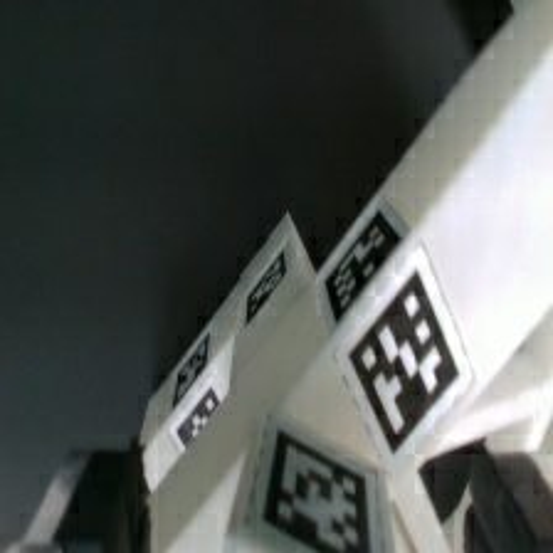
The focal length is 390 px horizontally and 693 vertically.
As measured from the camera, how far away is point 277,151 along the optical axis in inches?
7.22

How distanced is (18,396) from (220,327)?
10.9 centimetres

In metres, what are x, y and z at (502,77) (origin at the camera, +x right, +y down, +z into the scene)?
(0.053, -0.026, 0.093)

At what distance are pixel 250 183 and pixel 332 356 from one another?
0.347 feet

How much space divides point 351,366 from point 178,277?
12.1 centimetres

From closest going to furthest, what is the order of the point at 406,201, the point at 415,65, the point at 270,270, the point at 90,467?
the point at 90,467, the point at 406,201, the point at 270,270, the point at 415,65

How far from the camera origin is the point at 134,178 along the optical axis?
18.2 cm

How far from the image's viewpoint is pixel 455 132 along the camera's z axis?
9.6 cm

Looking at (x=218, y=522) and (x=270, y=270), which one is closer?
(x=218, y=522)

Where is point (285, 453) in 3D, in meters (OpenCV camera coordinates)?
(0.001, 0.020, 0.076)

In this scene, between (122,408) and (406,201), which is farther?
(122,408)

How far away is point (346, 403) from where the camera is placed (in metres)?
0.09

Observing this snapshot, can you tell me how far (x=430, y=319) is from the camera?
0.09m

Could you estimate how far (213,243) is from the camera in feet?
0.62

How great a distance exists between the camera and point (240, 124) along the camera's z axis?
181mm

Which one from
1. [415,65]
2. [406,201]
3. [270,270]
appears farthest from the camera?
[415,65]

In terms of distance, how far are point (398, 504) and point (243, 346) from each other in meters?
0.06

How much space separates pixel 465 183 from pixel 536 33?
2.9cm

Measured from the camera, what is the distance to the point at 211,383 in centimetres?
16.0

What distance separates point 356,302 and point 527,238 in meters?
0.04

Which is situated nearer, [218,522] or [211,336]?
[218,522]

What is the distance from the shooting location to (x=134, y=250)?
18.7cm

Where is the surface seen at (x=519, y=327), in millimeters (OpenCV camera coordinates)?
(56, 7, 91)
